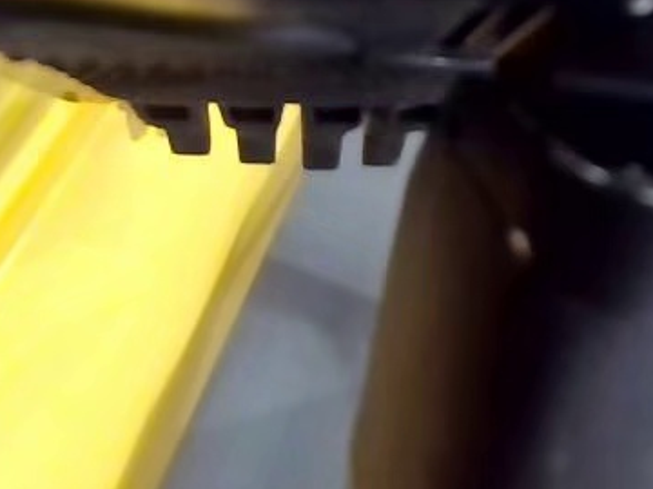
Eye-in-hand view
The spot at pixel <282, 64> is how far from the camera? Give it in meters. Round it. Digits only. 0.06
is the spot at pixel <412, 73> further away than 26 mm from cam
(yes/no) yes
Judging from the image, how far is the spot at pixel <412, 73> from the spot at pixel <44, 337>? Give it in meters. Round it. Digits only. 0.17
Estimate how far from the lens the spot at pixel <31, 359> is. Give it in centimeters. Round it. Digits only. 18
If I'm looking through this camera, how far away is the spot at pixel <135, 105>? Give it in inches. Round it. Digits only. 4
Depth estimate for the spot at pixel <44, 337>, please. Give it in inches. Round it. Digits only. 7
